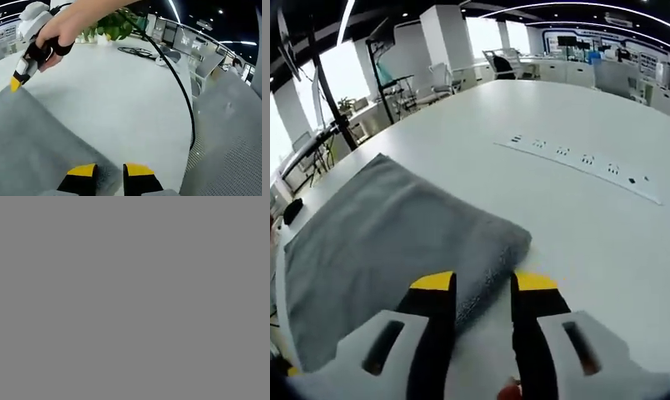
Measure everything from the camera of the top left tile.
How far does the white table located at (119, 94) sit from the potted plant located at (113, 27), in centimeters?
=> Around 52.7cm, point to point.
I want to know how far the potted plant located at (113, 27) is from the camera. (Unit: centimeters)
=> 58.7cm.
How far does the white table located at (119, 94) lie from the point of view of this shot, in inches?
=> The camera is 10.4in from the white table located at (119, 94).
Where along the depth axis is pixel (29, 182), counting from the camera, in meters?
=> Around 0.068m.
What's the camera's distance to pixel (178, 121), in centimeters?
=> Close to 23.5cm.
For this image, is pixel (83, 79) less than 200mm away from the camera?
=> No
